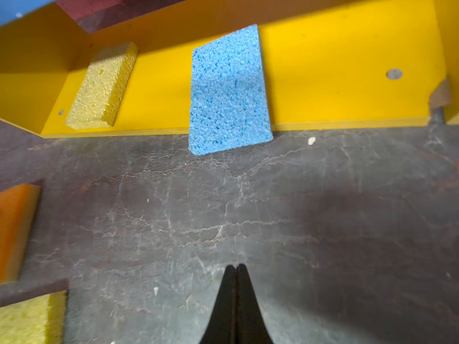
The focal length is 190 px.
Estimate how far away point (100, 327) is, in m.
0.18
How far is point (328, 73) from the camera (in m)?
0.17
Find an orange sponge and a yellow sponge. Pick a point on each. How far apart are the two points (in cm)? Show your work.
Orange sponge: at (9, 204), depth ≈ 25.6 cm
Yellow sponge: at (95, 106), depth ≈ 24.6 cm
Gap in the image plane ≈ 17.1 cm
Depth gap = 25.6 - 24.6 = 1.0 cm
Total distance = √(gap in the image plane² + depth gap²) = √(17.1² + 1.0²) = 17.1 cm
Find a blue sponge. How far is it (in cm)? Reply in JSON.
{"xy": [229, 109], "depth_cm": 17.4}
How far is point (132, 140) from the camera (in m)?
0.24
